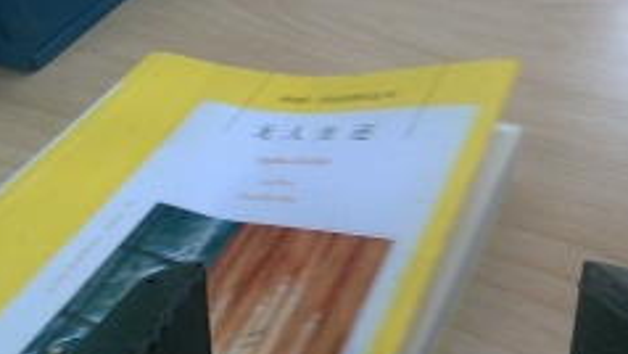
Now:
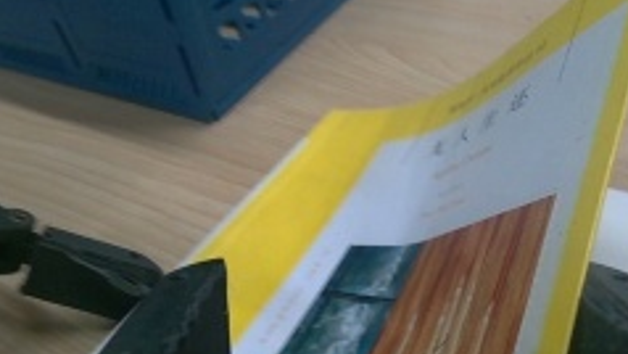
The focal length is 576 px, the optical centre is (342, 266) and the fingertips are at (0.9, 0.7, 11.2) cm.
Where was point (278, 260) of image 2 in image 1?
[76, 206]
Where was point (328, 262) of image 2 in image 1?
[131, 216]
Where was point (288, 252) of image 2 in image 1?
[88, 198]
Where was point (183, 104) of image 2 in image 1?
out of view
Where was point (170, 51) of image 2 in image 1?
out of view
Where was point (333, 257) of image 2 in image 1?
[138, 211]
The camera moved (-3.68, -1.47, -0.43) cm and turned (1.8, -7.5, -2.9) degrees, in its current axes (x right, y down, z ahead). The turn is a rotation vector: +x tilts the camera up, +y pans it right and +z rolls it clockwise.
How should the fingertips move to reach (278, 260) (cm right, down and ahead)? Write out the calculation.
In image 1: (76, 206)
Lens distortion: small
Corrected for the turn = (76, 206) rotated by (-1.8, 7.5, 2.9) degrees = (166, 216)
Parallax in x = 166 − 278 = -112 px
Pixels from centre = 166 − 342 = -176 px
Depth = (focal length × move right − pixels from centre × move ahead) ÷ parallax = (576 × (-3.68) − (-176) × (-0.43)) ÷ (-112) = (-2119.68 − 75.68) ÷ (-112) = -2195.36 ÷ (-112) = 19.6 cm
Right of the camera = (x − centre x) × depth ÷ focal length = (278 − 342) × 19.6 ÷ 576 = -2.2 cm
Down from the camera = (y − centre y) × depth ÷ focal length = (260 − 266) × 19.6 ÷ 576 = -0.2 cm
Offset = (right, down, depth) − fingertips = (-2.2, -0.2, 19.6) − (0.9, 0.7, 11.2) = (-3.1, -0.9, 8.4) cm
If I closed now, would that point be between the fingertips? no
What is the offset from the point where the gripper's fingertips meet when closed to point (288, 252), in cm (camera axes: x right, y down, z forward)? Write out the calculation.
In image 1: (88, 198)
Lens distortion: small
Corrected for the turn = (88, 198) rotated by (-1.8, 7.5, 2.9) degrees = (177, 209)
Parallax in x = 177 − 288 = -111 px
Pixels from centre = 177 − 342 = -165 px
Depth = (focal length × move right − pixels from centre × move ahead) ÷ parallax = (576 × (-3.68) − (-165) × (-0.43)) ÷ (-111) = (-2119.68 − 70.95) ÷ (-111) = -2190.63 ÷ (-111) = 19.7 cm
Right of the camera = (x − centre x) × depth ÷ focal length = (288 − 342) × 19.7 ÷ 576 = -1.8 cm
Down from the camera = (y − centre y) × depth ÷ focal length = (252 − 266) × 19.7 ÷ 576 = -0.5 cm
Offset = (right, down, depth) − fingertips = (-1.8, -0.5, 19.7) − (0.9, 0.7, 11.2) = (-2.7, -1.2, 8.5) cm
If I closed now, would that point be between the fingertips? no
